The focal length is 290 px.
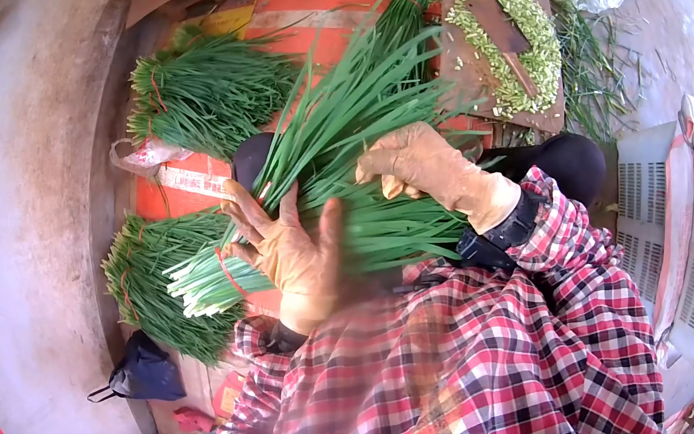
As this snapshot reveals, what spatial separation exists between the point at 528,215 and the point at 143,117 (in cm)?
103.0

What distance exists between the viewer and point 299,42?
70.2cm

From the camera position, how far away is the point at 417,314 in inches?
9.39

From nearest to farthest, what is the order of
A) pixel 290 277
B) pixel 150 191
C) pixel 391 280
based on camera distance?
1. pixel 290 277
2. pixel 391 280
3. pixel 150 191

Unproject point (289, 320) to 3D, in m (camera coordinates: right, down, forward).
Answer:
(-0.064, 0.114, 0.297)

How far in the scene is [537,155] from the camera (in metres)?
0.376

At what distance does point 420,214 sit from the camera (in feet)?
1.051

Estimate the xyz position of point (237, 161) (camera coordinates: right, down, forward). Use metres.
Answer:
(-0.152, -0.076, 0.373)

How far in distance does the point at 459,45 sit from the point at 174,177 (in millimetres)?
921

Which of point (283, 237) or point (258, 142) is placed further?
point (258, 142)

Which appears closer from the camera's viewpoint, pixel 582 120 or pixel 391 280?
pixel 391 280

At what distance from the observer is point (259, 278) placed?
1.146 ft

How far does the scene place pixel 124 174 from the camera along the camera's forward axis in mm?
847

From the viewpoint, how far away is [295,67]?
70.3cm

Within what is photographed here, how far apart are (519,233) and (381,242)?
153 mm

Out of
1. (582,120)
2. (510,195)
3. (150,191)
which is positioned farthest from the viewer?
(150,191)

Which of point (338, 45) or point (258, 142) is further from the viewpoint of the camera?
point (338, 45)

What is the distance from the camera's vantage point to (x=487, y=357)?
0.148 m

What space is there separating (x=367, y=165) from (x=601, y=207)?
93.1 centimetres

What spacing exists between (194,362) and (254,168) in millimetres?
1008

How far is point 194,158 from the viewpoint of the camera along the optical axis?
0.797 m

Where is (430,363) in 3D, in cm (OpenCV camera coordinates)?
(6.6, 11.9, 20.3)

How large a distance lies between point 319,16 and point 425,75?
367mm
